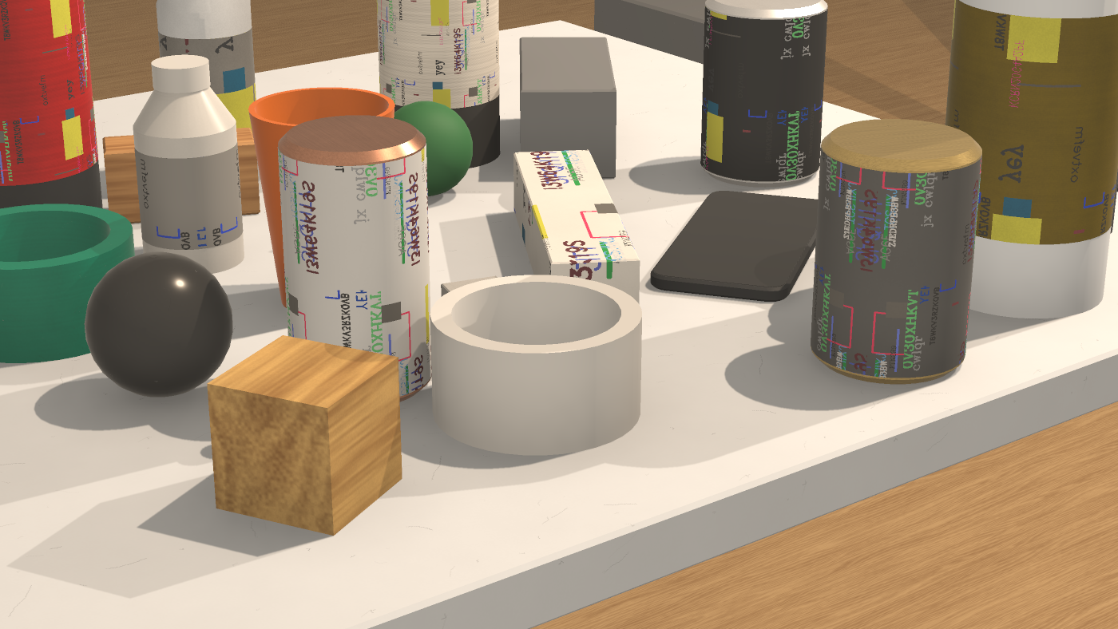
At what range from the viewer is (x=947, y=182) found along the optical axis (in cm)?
87.7

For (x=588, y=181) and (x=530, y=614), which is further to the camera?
(x=588, y=181)

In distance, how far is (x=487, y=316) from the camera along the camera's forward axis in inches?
35.55

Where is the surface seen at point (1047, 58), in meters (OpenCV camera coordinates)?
(0.236, -0.124, 0.942)

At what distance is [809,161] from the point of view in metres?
1.19

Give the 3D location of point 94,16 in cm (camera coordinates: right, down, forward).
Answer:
(-108.4, -69.6, 455.4)

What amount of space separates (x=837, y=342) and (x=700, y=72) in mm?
564

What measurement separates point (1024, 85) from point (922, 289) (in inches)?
5.09

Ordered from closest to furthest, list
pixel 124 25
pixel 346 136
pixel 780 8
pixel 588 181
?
pixel 346 136
pixel 588 181
pixel 780 8
pixel 124 25

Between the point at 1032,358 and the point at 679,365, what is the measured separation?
0.17 m

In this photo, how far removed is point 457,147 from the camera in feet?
3.77

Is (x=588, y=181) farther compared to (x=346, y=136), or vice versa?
(x=588, y=181)

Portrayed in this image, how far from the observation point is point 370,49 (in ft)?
13.97

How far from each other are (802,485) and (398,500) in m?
0.17

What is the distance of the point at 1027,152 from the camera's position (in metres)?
0.96

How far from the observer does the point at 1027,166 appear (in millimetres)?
963

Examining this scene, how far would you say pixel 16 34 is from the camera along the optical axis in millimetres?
1036

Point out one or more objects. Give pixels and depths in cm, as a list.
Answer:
- ball (158, 324): 86.2 cm
- bottle (188, 167): 102.5 cm
